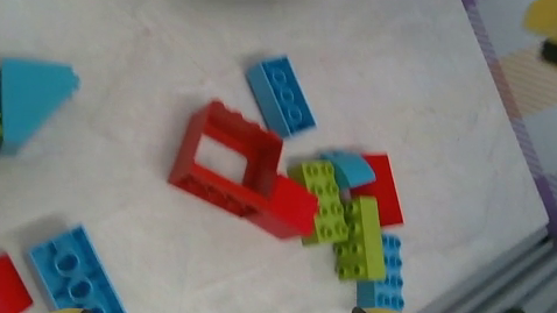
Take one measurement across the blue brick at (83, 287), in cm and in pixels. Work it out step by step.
Actual size ≈ 3.1 cm
Edges: (52, 303), (106, 276)
Size in pixels = √((106 − 52)² + (303 − 276)²) = 60 px
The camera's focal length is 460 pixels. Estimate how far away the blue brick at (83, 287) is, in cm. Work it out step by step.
Distance from the camera = focal length × actual size ÷ size in pixels = 460 × 3.1 ÷ 60 = 23.8 cm
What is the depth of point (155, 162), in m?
0.31
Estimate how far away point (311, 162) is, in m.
0.39
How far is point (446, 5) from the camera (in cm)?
58.1
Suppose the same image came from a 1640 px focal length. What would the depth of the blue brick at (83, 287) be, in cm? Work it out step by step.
Distance from the camera = focal length × actual size ÷ size in pixels = 1640 × 3.1 ÷ 60 = 84.7 cm
